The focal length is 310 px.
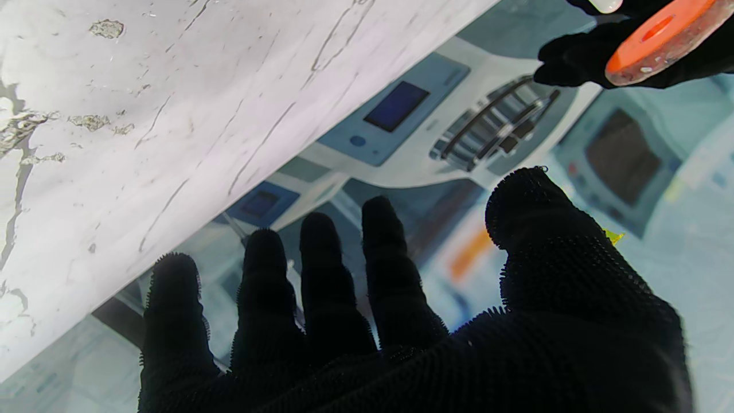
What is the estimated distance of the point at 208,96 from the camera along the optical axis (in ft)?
0.489

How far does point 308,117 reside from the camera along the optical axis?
0.809 feet

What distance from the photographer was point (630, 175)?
567mm

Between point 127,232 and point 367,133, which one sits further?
point 367,133

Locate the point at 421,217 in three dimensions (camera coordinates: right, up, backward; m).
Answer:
(0.112, -0.018, -0.538)

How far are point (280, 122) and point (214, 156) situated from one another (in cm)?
5.1

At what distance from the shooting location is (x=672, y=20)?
0.143m

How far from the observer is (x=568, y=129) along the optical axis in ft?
1.940

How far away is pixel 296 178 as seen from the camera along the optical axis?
554mm

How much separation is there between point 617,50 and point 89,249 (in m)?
0.319

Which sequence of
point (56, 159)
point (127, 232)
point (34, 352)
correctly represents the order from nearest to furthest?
point (56, 159) → point (127, 232) → point (34, 352)

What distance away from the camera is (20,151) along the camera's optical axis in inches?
4.15

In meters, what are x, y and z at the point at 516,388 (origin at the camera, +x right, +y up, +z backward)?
(0.023, -0.026, -0.045)

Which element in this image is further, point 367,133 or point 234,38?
point 367,133

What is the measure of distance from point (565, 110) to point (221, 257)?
68.6cm

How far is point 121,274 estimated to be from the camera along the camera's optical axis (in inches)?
9.43

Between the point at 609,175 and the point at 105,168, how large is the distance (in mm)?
713

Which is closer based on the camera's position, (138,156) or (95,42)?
(95,42)

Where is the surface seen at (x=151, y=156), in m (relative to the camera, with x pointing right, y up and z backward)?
(-0.102, 0.025, -0.156)

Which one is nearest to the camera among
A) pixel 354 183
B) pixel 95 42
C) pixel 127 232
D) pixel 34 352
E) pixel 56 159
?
pixel 95 42

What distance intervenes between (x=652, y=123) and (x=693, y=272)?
0.940 feet

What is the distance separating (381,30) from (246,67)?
108 mm

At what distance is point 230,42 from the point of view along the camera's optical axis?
0.132m
